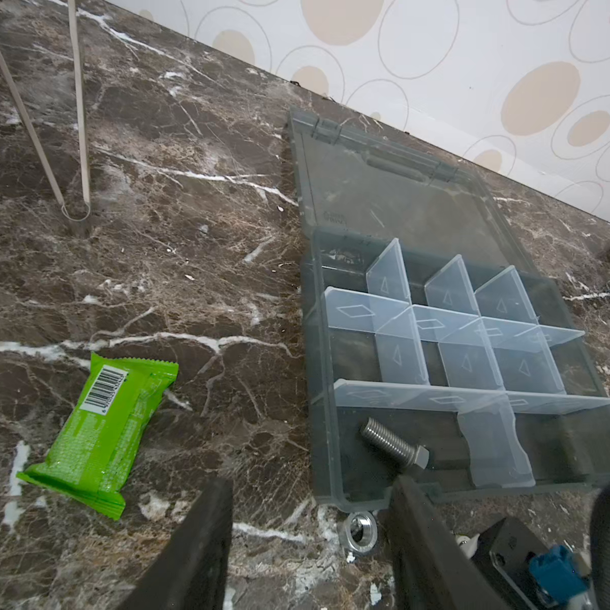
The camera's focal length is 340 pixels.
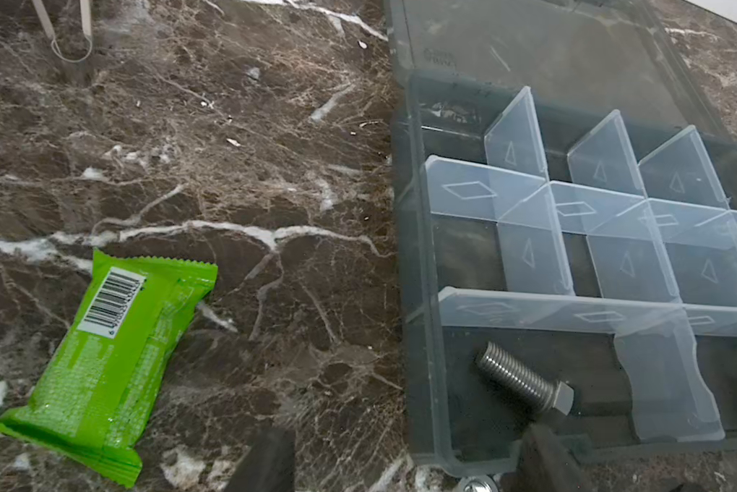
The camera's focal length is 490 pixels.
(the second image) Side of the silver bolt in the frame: right.
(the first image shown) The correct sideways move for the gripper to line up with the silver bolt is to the right.
